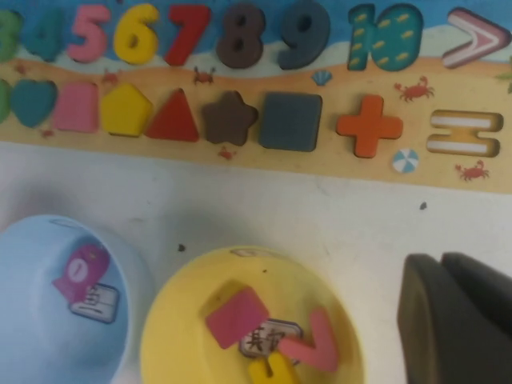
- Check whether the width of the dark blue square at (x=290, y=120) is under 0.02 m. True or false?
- false
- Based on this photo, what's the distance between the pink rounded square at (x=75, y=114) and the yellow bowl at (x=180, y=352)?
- Just about 0.182 m.
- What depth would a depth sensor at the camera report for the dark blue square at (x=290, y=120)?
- Around 0.284 m.
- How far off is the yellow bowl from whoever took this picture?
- Estimated at 0.283 m.
